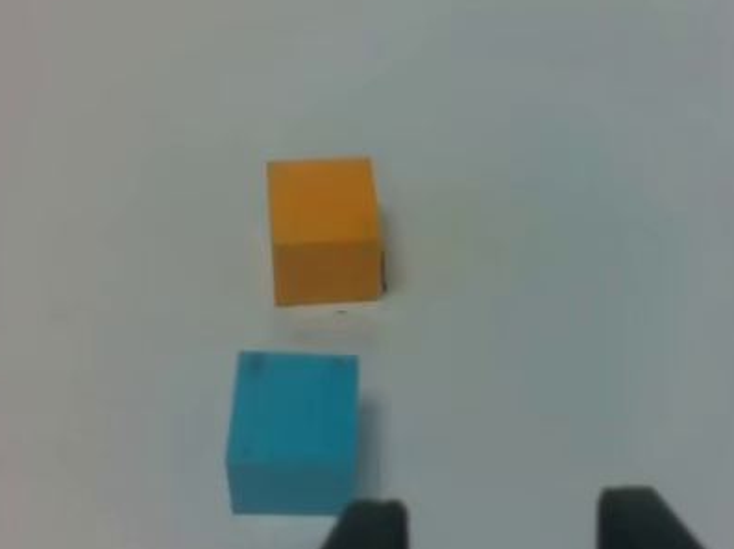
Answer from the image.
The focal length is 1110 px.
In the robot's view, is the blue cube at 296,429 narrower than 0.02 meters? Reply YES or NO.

NO.

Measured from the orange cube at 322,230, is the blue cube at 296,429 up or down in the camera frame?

Down.

